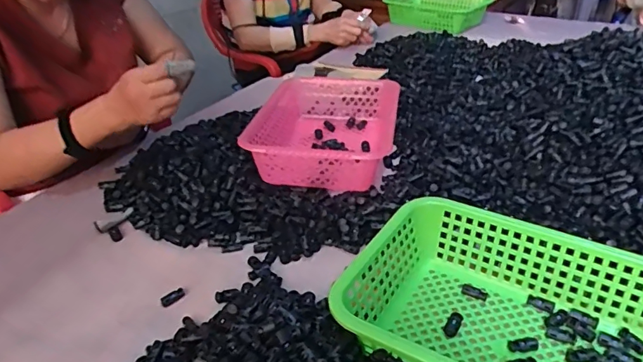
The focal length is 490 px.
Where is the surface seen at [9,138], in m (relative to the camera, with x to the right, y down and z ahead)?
(-0.417, -0.056, 0.659)

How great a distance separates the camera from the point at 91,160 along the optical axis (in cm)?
77.2

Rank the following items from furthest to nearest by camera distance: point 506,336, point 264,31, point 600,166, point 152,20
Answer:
point 264,31, point 152,20, point 600,166, point 506,336

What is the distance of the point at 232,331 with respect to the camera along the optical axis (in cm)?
44.9

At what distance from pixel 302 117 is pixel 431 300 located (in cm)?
47.6

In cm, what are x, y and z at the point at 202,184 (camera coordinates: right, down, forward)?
(-17.1, 0.5, 70.8)

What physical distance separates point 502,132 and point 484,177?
0.438 ft

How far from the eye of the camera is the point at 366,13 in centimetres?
139.6

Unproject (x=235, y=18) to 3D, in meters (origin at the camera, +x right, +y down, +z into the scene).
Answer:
(-0.246, -0.464, 1.415)

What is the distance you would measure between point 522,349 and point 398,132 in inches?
18.81

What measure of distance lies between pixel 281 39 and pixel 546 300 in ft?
3.560

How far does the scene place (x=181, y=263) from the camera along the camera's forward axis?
0.617m

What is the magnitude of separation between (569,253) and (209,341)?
371 millimetres

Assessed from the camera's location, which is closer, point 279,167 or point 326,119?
point 279,167

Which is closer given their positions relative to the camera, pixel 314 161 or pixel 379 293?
pixel 379 293

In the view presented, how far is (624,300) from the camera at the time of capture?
0.492 m

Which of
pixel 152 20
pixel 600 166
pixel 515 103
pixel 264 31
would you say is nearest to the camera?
pixel 600 166

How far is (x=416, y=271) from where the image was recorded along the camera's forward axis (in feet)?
1.922

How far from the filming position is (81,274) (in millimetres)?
601

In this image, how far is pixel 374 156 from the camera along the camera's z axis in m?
0.684

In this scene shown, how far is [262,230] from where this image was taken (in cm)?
64.6

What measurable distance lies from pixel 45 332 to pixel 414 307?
392 millimetres

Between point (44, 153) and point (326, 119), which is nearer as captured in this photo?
point (44, 153)
